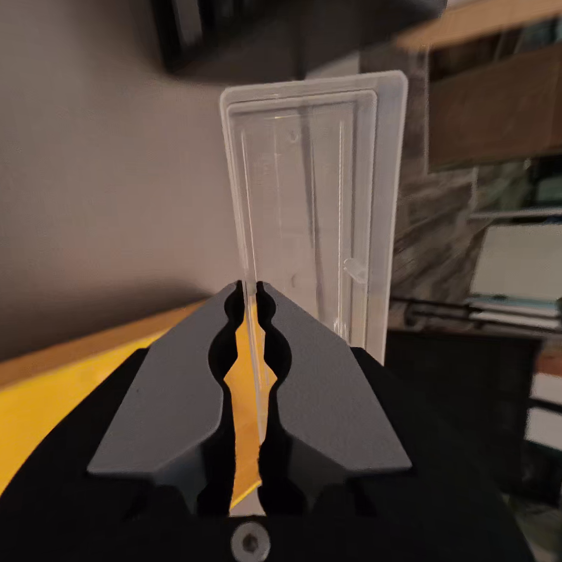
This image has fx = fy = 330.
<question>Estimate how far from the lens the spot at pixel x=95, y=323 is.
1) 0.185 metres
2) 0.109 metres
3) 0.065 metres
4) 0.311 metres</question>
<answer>4</answer>
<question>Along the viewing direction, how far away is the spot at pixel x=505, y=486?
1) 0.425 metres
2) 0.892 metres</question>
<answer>2</answer>
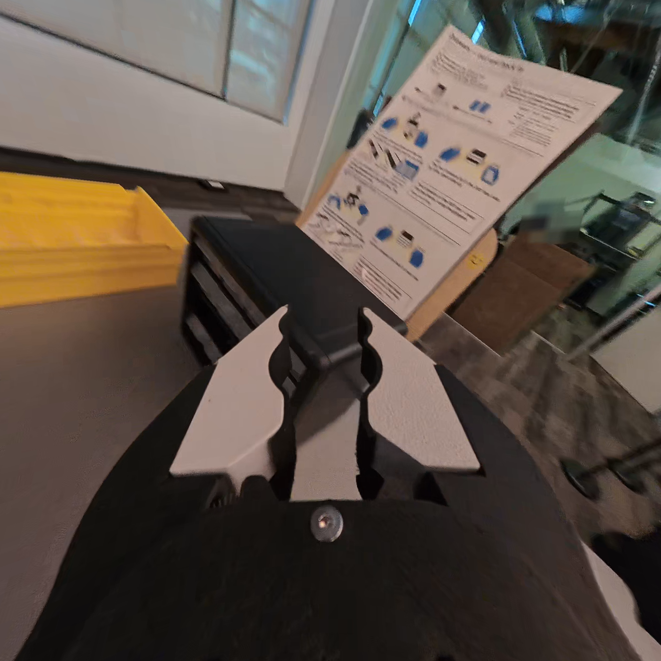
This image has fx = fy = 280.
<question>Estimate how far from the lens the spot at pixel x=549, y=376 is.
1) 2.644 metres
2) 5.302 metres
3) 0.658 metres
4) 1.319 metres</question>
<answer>1</answer>
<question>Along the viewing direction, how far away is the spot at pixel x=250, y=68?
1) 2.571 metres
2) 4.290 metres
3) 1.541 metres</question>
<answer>1</answer>
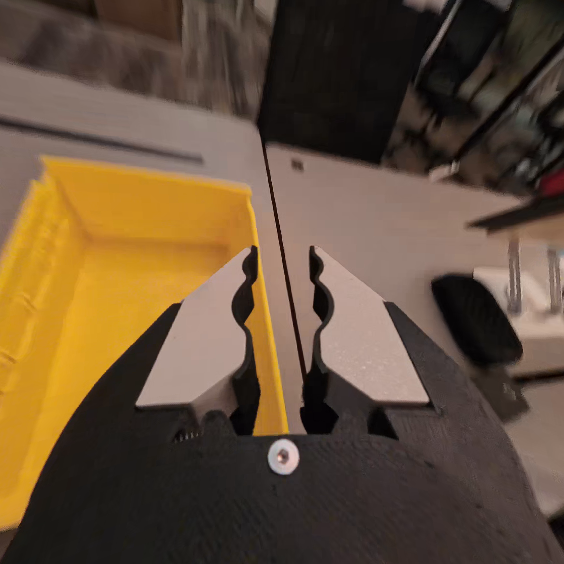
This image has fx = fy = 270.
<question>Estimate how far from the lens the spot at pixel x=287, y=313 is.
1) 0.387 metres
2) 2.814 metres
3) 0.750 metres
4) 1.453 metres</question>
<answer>1</answer>
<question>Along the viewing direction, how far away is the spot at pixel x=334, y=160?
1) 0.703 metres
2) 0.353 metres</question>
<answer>1</answer>
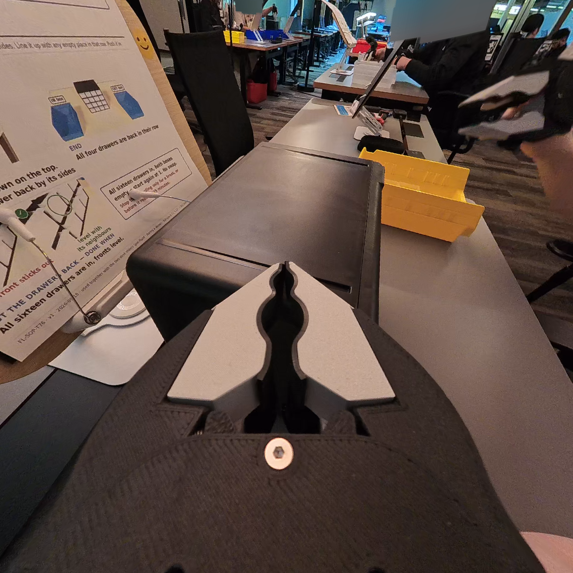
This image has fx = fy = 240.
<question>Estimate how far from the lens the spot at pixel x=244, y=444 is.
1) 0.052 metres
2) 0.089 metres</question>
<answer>1</answer>
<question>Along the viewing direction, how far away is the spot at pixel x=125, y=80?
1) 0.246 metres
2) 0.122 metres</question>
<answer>1</answer>
